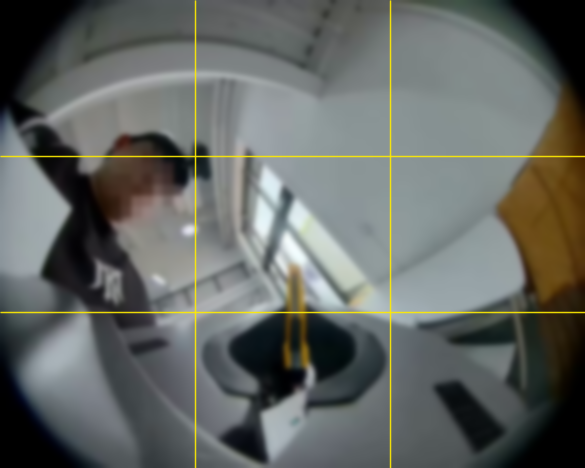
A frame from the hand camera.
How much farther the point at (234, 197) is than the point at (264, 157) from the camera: 1.66 m.
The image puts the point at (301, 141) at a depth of 1.43 m.
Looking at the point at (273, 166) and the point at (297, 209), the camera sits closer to the point at (273, 166).
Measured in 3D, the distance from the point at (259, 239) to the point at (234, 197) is 1.40 m.
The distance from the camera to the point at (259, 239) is 3.92 m.
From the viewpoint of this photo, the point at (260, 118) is 1.84 m away.
